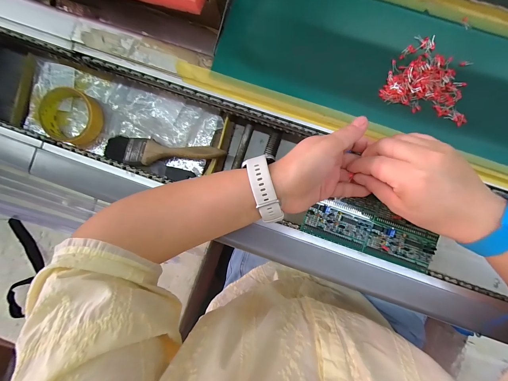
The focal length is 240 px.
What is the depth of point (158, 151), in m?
0.38
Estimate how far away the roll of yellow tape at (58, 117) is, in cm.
40.3
